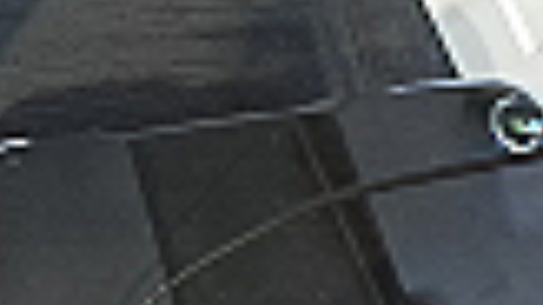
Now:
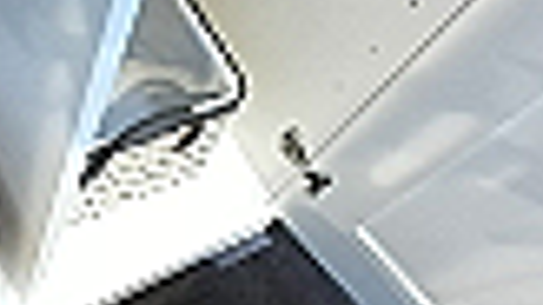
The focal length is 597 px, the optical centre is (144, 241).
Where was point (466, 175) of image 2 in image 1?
out of view
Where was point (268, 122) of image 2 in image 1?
out of view
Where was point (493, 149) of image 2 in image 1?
out of view
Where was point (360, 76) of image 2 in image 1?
out of view
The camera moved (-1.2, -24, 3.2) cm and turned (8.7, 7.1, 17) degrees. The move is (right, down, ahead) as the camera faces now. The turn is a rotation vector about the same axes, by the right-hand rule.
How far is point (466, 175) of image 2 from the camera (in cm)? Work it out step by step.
In image 1: out of view, so can't triangulate
Depth ≈ 63.7 cm
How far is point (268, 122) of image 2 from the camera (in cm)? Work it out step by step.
In image 1: out of view, so can't triangulate
Depth ≈ 82.5 cm
